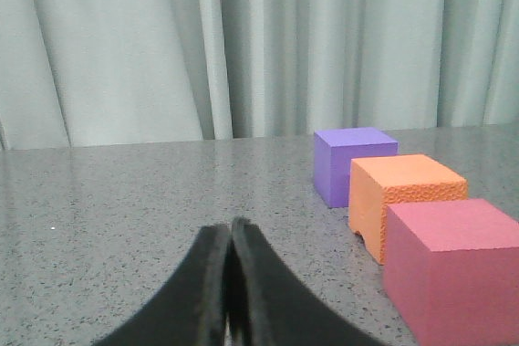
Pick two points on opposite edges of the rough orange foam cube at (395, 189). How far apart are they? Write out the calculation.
Physical size ≈ 8.2 cm
Edges: (349, 225), (433, 160)
Apparent size = √((433 - 349)² + (225 - 160)²) = 106 px
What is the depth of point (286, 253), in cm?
33.7
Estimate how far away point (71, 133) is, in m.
0.667
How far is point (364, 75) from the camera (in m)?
0.685
